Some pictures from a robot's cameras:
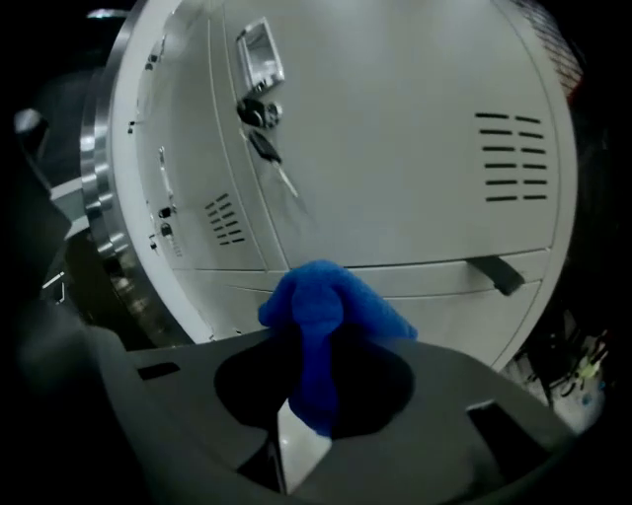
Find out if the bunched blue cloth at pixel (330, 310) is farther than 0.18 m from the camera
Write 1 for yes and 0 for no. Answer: 0
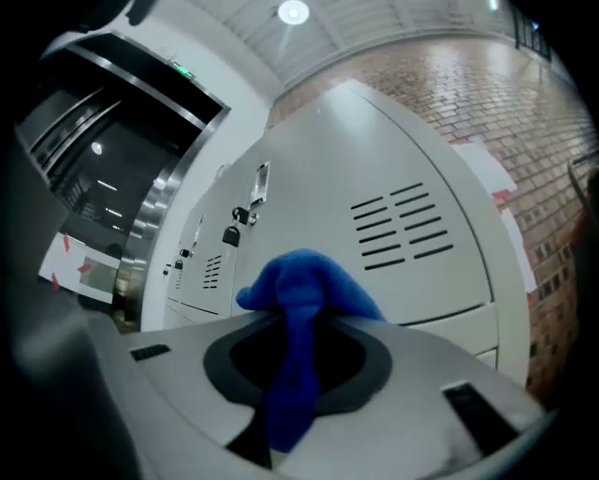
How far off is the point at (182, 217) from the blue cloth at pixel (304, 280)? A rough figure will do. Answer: 0.86 m
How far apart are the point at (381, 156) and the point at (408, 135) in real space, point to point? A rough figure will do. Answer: 0.04 m
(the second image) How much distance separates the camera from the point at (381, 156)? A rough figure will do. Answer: 0.12 m
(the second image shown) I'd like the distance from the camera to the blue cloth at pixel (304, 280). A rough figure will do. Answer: 0.09 m
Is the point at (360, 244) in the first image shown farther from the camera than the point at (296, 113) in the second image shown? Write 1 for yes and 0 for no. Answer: 0
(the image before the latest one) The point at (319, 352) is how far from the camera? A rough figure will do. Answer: 0.09 m
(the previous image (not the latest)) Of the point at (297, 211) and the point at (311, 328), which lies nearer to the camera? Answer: the point at (311, 328)
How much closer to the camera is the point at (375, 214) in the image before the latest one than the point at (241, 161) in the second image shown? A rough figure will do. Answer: 0.25 m
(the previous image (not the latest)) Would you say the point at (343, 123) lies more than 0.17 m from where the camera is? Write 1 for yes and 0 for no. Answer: 0
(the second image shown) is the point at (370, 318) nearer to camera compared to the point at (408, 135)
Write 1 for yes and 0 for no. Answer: 1
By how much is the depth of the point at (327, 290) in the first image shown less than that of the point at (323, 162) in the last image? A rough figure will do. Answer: 0.07 m
